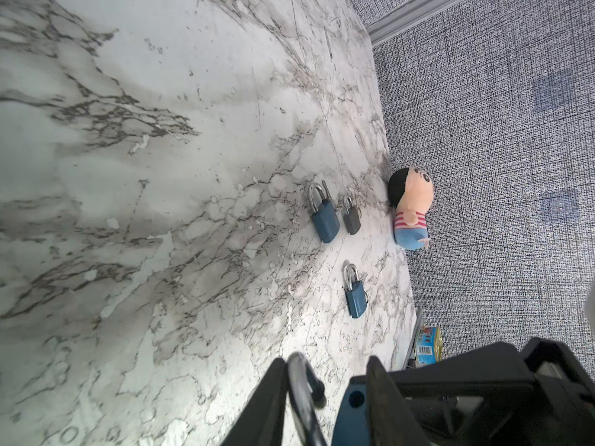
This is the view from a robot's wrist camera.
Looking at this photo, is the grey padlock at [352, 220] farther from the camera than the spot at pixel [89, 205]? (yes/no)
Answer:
Yes.
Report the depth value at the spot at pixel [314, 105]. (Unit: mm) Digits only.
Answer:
321
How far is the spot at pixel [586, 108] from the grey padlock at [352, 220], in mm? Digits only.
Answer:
577
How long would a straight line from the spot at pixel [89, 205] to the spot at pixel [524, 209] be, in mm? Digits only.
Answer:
750
